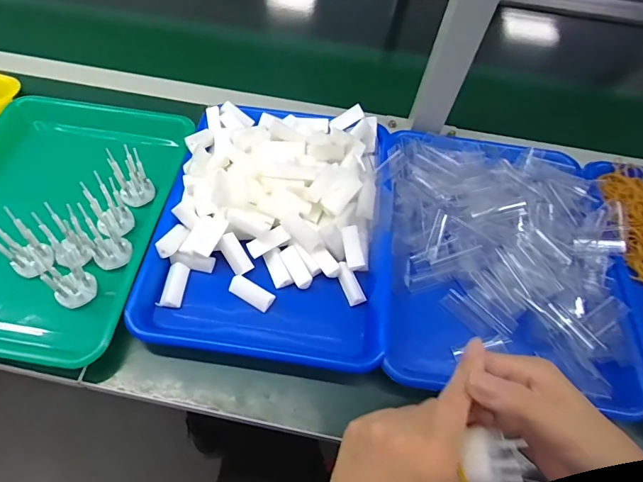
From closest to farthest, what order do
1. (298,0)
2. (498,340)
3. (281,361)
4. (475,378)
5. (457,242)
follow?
(475,378)
(281,361)
(498,340)
(457,242)
(298,0)

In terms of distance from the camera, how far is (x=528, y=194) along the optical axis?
45.1 cm

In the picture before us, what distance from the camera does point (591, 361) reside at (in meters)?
0.40

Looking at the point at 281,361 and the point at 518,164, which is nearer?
the point at 281,361

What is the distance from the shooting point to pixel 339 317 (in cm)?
42.1

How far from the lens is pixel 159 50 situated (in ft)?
3.54

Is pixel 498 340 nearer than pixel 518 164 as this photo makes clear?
Yes

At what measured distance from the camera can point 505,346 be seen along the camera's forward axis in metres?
0.41

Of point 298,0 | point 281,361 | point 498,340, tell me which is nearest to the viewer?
point 281,361

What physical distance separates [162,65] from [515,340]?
1.11m

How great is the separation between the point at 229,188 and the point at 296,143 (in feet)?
0.38

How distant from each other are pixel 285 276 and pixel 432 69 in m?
0.32

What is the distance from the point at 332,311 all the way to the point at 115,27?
101.4 cm

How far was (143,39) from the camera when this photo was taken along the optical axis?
3.418 feet

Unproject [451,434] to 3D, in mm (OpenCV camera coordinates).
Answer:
(80, 120, 262)

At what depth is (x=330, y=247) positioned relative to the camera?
435 mm

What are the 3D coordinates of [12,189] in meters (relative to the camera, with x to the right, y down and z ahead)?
(-0.375, -0.062, 0.475)

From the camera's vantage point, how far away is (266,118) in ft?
1.75

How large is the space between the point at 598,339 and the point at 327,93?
3.201ft

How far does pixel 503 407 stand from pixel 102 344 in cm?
33.5

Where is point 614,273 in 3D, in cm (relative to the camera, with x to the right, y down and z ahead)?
(30.0, 3.3, 44.8)

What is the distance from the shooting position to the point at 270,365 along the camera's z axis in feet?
1.26

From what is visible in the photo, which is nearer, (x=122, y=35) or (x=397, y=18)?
(x=122, y=35)
